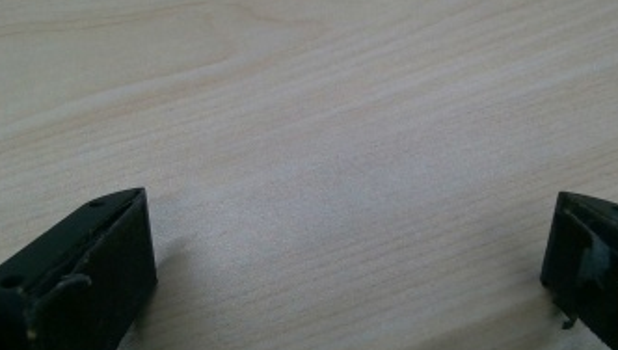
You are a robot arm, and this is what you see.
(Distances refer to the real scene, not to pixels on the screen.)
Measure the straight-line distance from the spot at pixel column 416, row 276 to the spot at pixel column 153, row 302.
6.4cm.
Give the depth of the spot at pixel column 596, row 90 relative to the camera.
12.0cm.
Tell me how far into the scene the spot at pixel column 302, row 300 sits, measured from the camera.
9.6cm.
